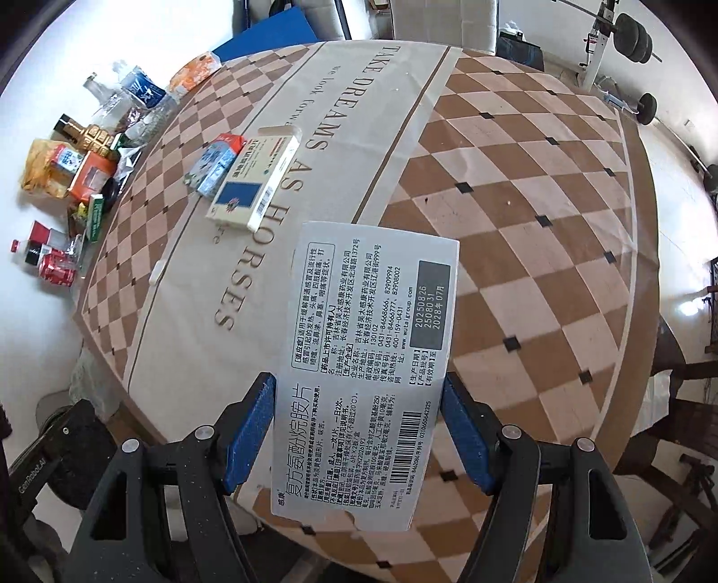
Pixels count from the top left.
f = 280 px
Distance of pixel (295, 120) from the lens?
31.9 centimetres

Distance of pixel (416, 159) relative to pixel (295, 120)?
18.8 centimetres

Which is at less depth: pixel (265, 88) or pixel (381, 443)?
pixel (381, 443)

